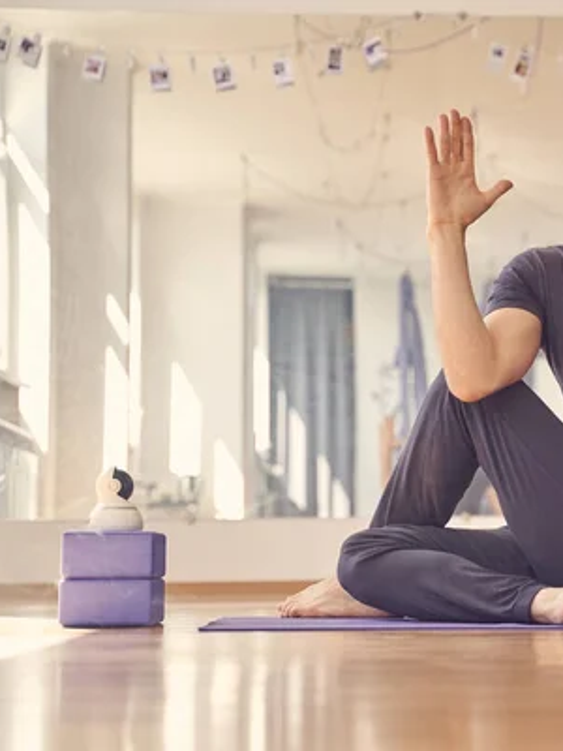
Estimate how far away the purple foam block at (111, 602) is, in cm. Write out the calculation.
Edges: (57, 603), (164, 602)
Real size ≈ 18.8 cm
Apparent size = √((164 − 57)² + (603 − 602)²) = 107 px
Focal length ≈ 1640 px
Depth = focal length × real size / apparent size = 1640 × 18.8 / 107 = 288.1 cm
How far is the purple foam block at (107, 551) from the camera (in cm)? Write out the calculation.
Edges: (61, 554), (166, 554)
Real size ≈ 18.5 cm
Apparent size = 166 − 61 = 105 px
Depth = focal length × real size / apparent size = 1640 × 18.5 / 105 = 289.0 cm
